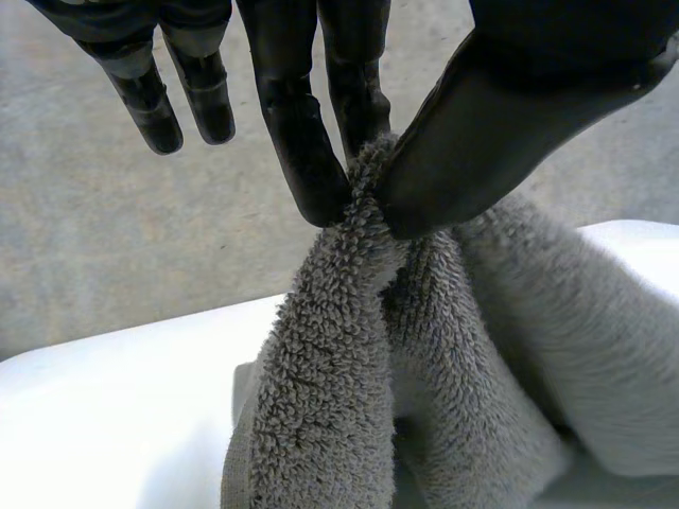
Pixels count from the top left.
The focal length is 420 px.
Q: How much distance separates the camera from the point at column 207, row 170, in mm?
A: Depth: 648 mm.
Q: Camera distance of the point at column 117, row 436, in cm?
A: 39.5 cm, roughly.
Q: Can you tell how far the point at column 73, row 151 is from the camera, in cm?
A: 58.8 cm.
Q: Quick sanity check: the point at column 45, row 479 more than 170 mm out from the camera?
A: yep
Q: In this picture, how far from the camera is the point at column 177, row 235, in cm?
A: About 65.5 cm from the camera.
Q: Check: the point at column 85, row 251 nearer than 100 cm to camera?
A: yep
